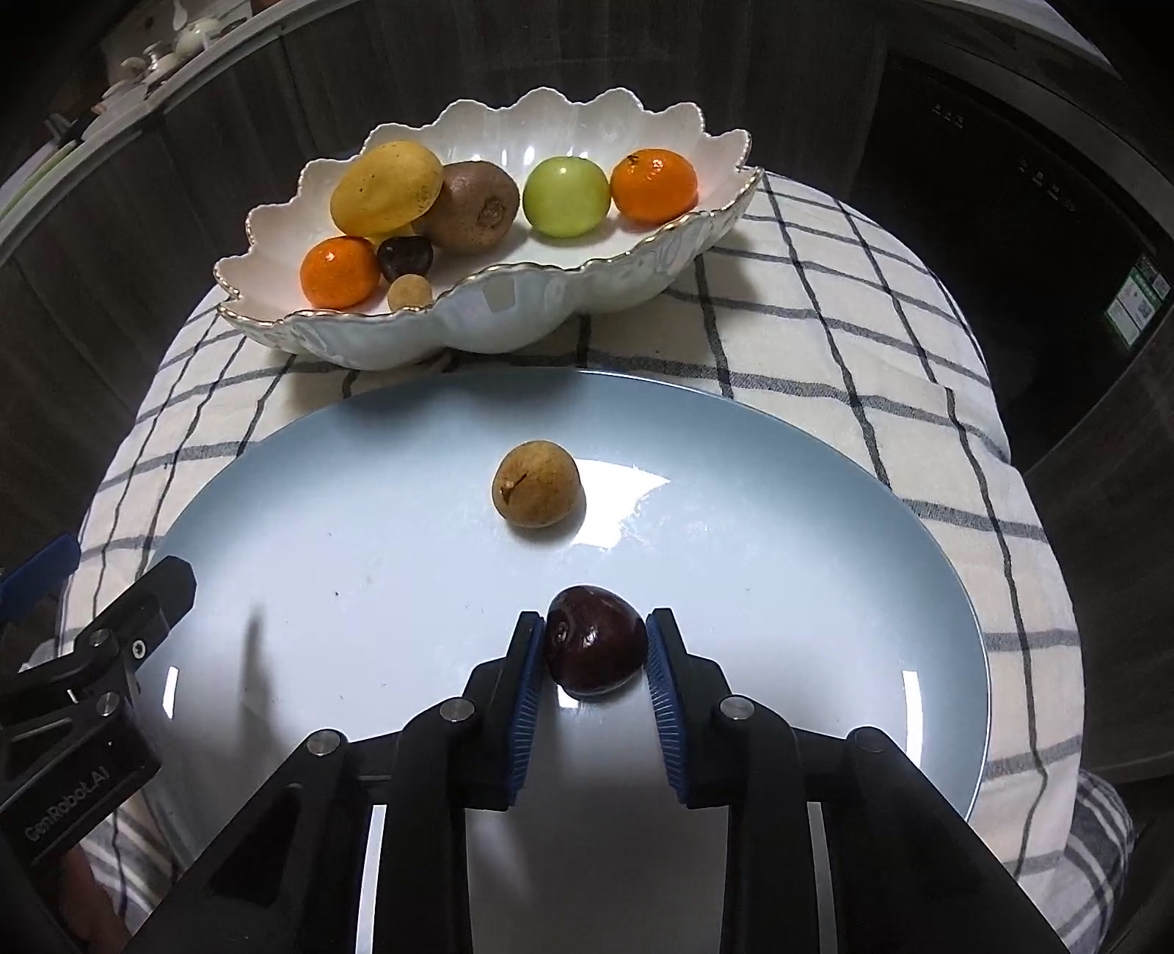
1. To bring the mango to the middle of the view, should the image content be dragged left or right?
right
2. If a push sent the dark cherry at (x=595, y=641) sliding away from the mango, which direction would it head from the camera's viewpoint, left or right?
right
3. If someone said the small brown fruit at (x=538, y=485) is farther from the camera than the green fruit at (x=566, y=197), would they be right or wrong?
wrong
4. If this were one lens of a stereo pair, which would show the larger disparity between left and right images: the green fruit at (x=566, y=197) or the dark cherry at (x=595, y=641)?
the dark cherry
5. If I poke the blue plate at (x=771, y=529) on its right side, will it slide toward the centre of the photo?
yes
